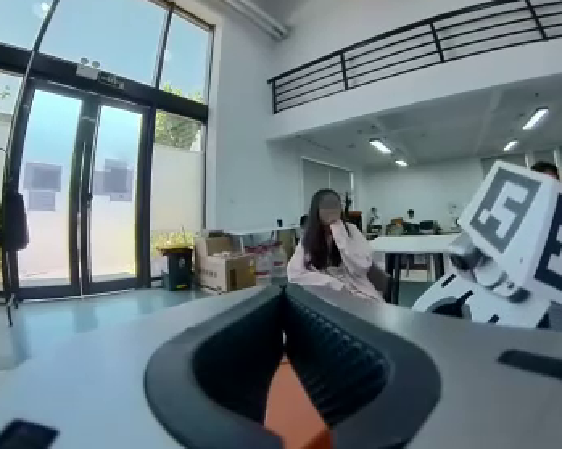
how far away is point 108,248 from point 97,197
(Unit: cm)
65cm

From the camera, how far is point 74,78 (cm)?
199cm

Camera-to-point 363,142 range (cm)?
515cm

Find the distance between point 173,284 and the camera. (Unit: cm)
309cm

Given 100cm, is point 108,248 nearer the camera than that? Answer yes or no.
no

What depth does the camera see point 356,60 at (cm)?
318cm

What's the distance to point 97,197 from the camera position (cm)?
252cm

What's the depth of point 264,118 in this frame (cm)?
418cm

